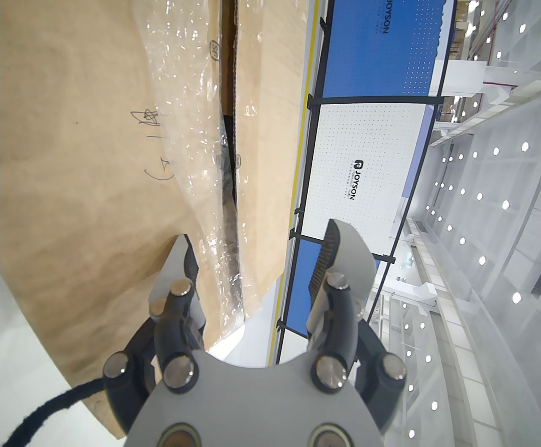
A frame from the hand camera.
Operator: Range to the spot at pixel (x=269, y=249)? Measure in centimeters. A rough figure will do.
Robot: Estimated at 23 cm.
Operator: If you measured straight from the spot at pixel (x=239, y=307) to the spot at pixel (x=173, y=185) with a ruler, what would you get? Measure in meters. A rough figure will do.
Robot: It comes to 0.14 m.
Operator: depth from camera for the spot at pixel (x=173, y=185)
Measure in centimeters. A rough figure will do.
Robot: About 12 cm.
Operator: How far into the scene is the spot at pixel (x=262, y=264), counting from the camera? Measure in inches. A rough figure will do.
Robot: I'd estimate 9 in.
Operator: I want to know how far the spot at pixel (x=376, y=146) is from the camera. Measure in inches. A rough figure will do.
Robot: The camera is 74 in from the spot at pixel (x=376, y=146).
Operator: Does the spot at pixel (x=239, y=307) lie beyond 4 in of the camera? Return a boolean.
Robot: True
